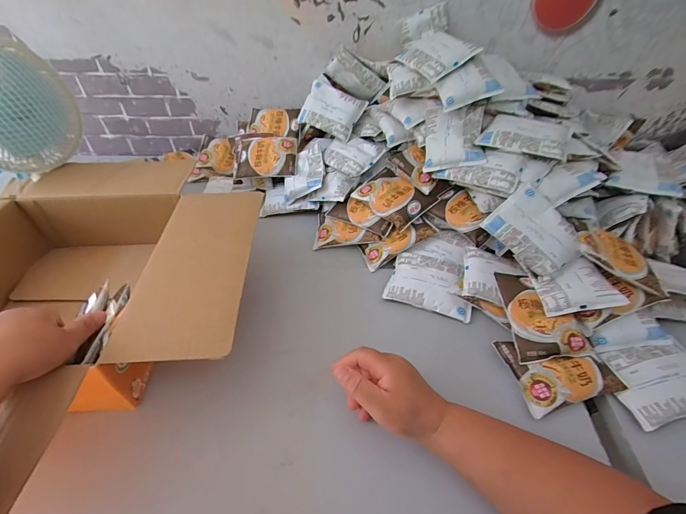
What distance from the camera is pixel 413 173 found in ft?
1.966

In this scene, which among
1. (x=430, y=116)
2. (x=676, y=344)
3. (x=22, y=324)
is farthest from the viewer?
(x=430, y=116)

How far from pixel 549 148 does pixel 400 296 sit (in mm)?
309

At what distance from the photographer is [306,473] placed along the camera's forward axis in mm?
364

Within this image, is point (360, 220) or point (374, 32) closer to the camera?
point (360, 220)

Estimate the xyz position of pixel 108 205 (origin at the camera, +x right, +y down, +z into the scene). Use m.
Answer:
(-0.393, -0.087, 0.571)

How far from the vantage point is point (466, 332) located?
487 mm

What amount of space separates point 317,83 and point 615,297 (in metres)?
0.635

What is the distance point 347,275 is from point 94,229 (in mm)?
452

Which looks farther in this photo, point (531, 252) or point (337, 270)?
point (337, 270)

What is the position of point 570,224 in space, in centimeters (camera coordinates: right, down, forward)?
(32.3, -4.6, 48.3)

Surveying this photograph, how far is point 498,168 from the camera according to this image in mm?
520

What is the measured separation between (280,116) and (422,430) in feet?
2.171

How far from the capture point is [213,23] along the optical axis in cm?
68.9

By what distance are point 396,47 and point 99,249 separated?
2.313ft

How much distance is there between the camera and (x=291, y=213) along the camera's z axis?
27.62 inches

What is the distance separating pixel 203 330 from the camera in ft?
1.214

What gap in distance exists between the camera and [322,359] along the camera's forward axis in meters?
0.461

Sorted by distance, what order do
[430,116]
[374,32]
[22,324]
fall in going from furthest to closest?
[374,32], [430,116], [22,324]

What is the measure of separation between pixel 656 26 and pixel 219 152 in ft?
3.039

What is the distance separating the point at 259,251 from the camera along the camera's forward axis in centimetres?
62.4

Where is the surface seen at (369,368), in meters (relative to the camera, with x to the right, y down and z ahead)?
(0.029, 0.122, 0.372)

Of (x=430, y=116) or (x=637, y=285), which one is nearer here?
(x=637, y=285)
